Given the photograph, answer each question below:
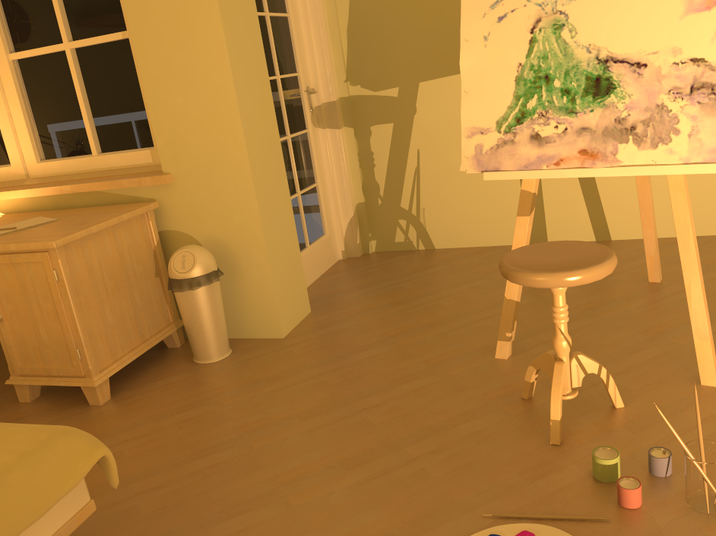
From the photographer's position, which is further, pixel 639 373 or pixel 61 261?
pixel 61 261

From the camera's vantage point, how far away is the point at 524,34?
2404 millimetres

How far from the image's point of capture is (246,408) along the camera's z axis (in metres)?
2.59

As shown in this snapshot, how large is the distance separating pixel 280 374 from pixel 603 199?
2.21 meters

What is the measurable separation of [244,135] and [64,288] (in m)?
0.98

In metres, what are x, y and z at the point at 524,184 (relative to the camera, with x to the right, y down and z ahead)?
(0.62, -0.31, 2.52)

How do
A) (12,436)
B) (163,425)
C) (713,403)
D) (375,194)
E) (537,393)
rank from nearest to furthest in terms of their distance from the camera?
(12,436)
(713,403)
(537,393)
(163,425)
(375,194)

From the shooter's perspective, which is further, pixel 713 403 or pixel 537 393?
pixel 537 393

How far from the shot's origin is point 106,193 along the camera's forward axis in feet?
10.8

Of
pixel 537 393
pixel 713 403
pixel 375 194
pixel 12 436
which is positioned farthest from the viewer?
pixel 375 194

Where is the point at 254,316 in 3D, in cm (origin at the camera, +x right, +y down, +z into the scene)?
(-50, 24, 325)

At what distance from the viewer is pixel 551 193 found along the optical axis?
3.98m

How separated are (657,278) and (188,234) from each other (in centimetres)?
225

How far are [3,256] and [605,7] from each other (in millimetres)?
2436

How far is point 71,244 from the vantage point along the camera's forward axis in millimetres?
2719

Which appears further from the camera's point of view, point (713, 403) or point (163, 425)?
point (163, 425)

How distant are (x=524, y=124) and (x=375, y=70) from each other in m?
1.86

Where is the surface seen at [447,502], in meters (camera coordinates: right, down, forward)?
(0.25, 0.65, 1.87)

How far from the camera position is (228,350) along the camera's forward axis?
3.14m

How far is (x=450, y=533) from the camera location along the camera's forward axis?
1.75 metres

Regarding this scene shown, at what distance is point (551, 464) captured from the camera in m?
1.97

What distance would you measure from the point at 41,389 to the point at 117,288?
614mm

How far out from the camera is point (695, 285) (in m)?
2.23
